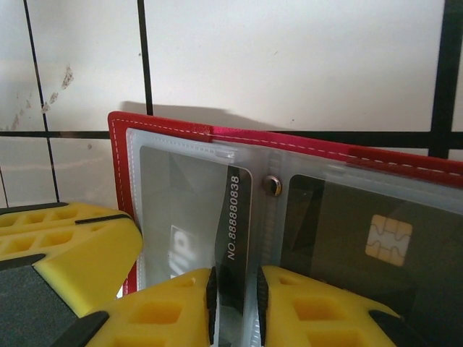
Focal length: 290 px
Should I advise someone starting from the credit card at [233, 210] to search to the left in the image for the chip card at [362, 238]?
no
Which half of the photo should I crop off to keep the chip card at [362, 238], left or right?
left
